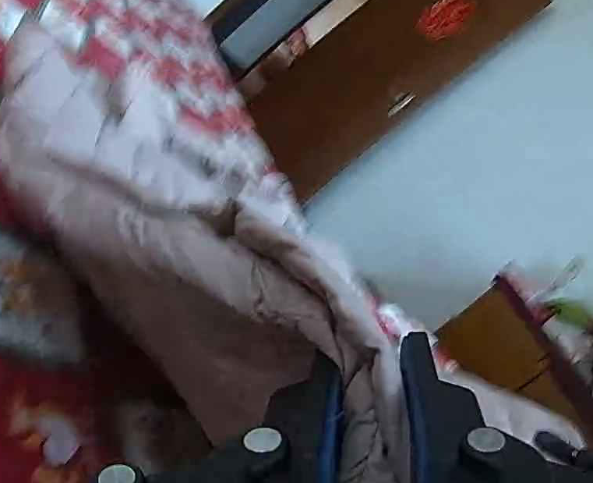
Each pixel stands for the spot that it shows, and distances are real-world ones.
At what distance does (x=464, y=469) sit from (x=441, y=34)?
2.67 meters

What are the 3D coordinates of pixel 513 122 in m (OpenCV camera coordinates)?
(1.032, -0.569, 2.074)

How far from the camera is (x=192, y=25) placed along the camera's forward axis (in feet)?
3.78

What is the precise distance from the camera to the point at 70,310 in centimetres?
27.7

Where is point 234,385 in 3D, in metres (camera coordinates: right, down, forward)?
(-0.019, 0.042, 0.136)

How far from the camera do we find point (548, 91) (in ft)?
6.64

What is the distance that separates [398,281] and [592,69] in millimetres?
1444

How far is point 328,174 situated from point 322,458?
95.58 inches

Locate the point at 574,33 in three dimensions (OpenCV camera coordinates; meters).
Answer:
(1.439, -1.106, 2.040)

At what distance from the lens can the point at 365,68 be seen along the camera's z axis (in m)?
2.57

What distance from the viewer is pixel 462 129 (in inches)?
87.47

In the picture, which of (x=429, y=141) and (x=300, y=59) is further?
(x=300, y=59)

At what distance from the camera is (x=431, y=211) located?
2171 mm

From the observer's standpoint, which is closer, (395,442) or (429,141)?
(395,442)

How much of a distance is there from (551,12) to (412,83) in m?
0.93

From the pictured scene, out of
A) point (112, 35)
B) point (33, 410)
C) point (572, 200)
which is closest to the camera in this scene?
point (33, 410)

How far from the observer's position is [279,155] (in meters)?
2.71

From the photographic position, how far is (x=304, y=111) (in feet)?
8.95

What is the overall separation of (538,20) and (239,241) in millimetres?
2729

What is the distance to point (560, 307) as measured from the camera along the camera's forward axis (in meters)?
1.52

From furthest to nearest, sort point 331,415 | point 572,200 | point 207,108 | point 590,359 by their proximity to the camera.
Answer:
1. point 572,200
2. point 590,359
3. point 207,108
4. point 331,415

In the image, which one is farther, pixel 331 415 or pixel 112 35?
pixel 112 35

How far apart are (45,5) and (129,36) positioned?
206 millimetres
